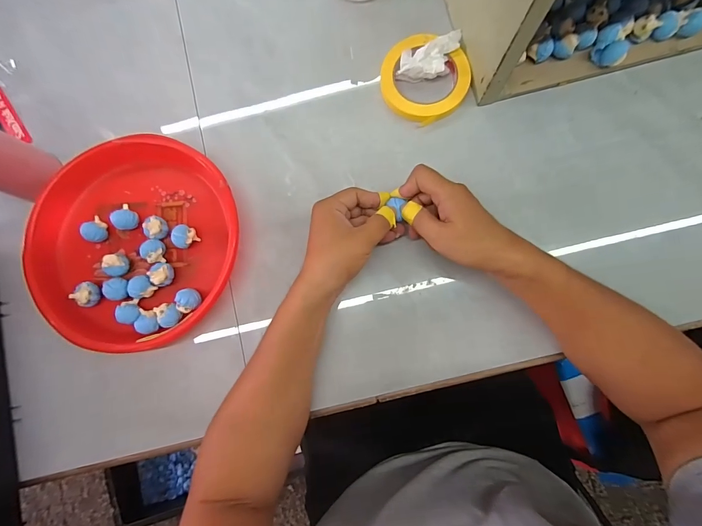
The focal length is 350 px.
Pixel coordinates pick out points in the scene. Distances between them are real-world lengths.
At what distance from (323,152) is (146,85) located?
0.258 meters

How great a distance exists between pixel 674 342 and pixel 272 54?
0.571 metres

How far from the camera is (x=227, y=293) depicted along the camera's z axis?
1.407 ft

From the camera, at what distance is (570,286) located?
1.110ft

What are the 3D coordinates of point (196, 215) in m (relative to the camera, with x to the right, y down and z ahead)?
(-0.196, -0.060, 0.443)

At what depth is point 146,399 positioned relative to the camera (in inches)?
17.53

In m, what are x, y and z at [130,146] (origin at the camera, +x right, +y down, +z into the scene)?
(-0.271, -0.143, 0.429)

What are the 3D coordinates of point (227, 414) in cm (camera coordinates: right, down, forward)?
(-12.5, 15.3, 35.2)

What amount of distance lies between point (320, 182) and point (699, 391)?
0.439 metres

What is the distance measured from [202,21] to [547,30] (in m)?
0.447

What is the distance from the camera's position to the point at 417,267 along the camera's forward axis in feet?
1.402

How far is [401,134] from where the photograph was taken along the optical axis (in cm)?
44.0

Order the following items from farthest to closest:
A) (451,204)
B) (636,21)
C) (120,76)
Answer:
(120,76) > (636,21) > (451,204)

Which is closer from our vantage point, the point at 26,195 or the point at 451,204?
the point at 451,204

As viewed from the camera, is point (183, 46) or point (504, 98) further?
point (183, 46)

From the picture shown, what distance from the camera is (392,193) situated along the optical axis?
0.394 m

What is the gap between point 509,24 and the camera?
1.081ft

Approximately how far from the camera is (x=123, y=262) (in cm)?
42.4

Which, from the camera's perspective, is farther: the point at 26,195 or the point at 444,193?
the point at 26,195

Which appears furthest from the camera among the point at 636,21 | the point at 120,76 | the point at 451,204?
the point at 120,76

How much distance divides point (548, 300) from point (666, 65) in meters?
0.351

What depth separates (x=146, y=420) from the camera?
43.9cm

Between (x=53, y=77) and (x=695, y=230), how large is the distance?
957 mm
